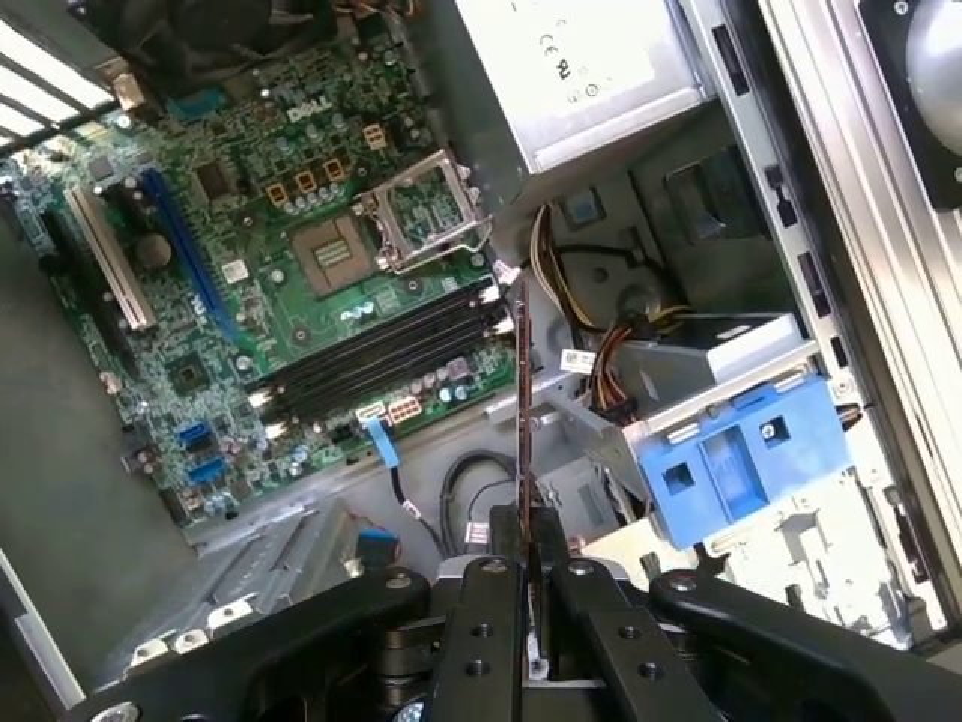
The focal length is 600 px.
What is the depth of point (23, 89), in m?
0.301
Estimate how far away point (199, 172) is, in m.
0.351
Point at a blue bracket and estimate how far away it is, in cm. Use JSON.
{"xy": [737, 468], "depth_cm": 24.2}
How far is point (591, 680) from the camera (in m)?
0.088
